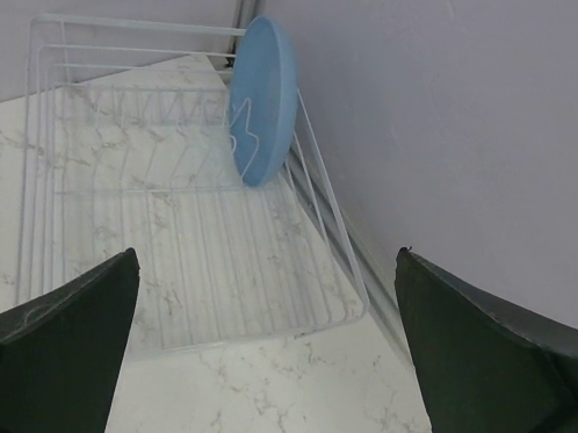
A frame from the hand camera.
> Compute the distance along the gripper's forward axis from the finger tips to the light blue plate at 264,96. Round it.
14 inches
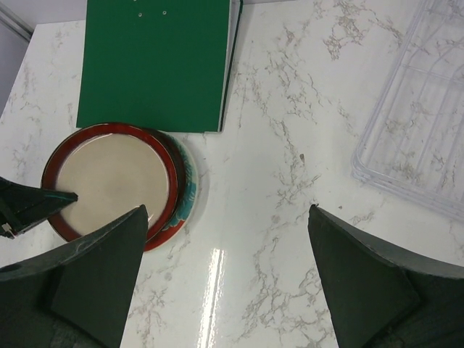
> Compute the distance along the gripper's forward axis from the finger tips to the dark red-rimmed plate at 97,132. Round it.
11 inches
